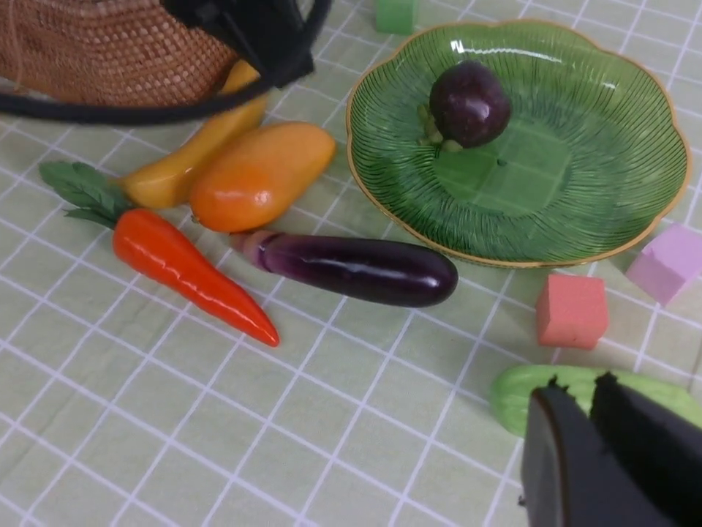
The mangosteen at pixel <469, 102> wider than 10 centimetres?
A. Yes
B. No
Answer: B
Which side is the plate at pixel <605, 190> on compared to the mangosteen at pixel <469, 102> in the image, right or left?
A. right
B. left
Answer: A
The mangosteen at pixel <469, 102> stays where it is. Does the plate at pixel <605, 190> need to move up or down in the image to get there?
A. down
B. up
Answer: B
